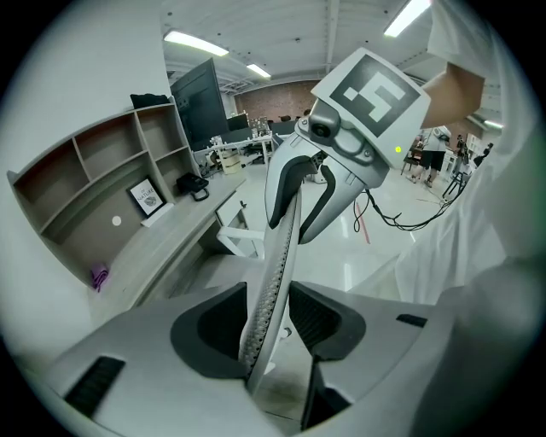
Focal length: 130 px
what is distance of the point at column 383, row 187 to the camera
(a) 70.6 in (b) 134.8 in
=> a
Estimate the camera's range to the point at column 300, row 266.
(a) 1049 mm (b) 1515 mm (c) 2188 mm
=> a
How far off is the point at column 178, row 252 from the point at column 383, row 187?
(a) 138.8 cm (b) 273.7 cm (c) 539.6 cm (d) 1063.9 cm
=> b
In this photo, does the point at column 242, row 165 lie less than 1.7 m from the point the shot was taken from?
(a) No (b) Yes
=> a
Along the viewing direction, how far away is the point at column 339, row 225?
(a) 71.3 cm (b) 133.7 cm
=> b
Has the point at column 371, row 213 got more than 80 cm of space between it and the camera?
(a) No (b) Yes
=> b
